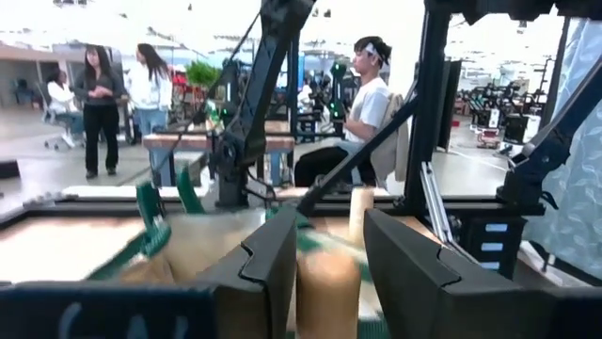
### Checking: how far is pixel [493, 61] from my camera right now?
roughly 467.3 cm

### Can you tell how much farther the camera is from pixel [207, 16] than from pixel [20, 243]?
roughly 381.0 cm

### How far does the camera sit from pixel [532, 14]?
roughly 30.8 cm

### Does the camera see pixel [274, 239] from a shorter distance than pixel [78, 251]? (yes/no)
yes

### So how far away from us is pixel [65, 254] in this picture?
roughly 43.8 cm

